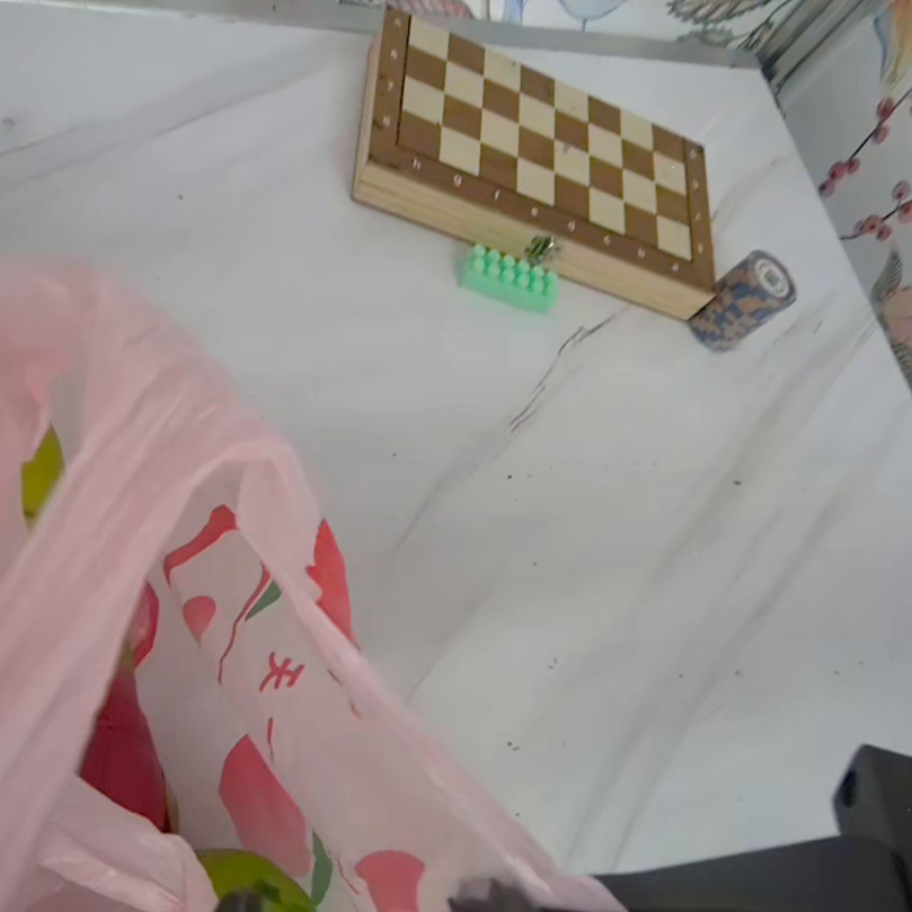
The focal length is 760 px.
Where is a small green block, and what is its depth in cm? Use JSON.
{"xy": [502, 277], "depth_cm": 44.5}
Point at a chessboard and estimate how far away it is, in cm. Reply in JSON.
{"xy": [494, 155], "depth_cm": 45.3}
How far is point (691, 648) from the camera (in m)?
0.43
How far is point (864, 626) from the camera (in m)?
0.48
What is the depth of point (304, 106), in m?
0.45
